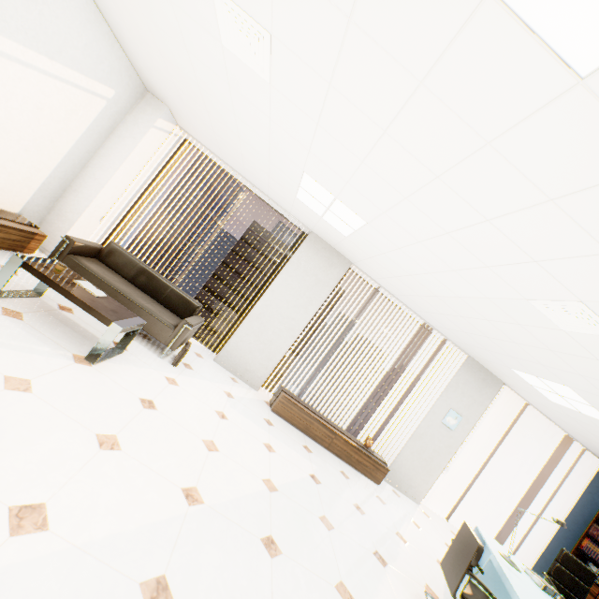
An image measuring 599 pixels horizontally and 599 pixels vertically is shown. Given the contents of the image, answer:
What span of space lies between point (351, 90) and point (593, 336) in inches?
114

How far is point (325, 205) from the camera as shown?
13.4 ft

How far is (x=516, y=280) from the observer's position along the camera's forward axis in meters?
2.67

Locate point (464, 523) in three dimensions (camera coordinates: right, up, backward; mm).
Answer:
(1820, -2469, -3299)

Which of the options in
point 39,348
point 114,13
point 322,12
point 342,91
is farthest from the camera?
point 114,13

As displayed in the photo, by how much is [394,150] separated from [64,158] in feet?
15.2

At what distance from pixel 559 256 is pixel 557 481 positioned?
302 inches

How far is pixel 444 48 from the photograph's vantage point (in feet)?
4.60

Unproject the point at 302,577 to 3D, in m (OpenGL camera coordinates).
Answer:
(0.03, -2.14, -2.30)

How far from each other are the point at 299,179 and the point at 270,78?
1476mm

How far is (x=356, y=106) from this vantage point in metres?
2.09

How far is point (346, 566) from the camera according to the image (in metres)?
2.77

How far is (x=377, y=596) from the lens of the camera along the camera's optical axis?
2689 mm

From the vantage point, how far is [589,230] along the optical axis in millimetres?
1745

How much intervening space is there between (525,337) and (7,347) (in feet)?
16.9

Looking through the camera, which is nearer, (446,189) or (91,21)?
(446,189)

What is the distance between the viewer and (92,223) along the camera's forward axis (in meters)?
5.04

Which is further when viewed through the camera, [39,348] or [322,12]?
[39,348]

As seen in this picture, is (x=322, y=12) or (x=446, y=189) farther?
(x=446, y=189)

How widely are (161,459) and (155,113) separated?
16.4 feet

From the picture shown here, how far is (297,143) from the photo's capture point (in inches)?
122

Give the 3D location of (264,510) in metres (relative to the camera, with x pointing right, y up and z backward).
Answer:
(-0.32, -1.90, -2.70)

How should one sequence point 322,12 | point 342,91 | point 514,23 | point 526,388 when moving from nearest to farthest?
point 514,23 → point 322,12 → point 342,91 → point 526,388
